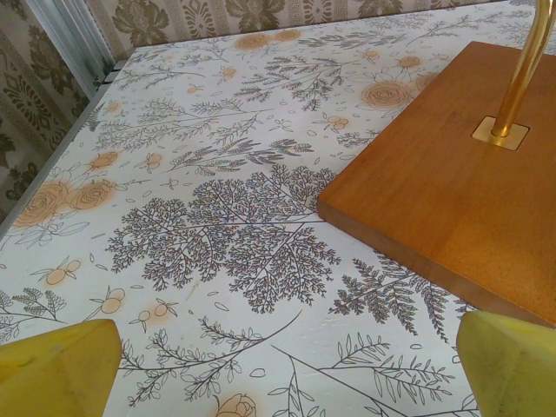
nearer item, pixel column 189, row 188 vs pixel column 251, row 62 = pixel column 189, row 188
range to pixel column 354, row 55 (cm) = 32.6
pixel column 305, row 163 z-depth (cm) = 23.7
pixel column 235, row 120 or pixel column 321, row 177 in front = pixel column 321, row 177
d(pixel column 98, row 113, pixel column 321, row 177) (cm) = 23.9
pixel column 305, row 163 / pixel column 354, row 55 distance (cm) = 15.7
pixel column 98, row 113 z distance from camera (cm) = 32.6
